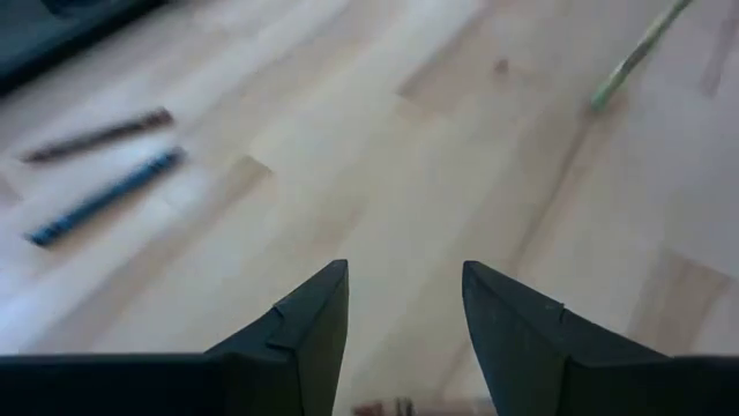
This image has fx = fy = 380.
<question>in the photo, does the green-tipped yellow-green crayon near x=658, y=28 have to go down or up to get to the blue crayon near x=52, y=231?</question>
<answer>down</answer>
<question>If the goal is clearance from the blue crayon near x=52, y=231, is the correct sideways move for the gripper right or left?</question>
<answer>right</answer>
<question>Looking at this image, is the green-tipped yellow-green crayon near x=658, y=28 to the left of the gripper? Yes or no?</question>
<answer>No</answer>
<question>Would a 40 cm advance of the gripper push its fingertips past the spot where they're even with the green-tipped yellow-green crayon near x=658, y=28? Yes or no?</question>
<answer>Yes</answer>
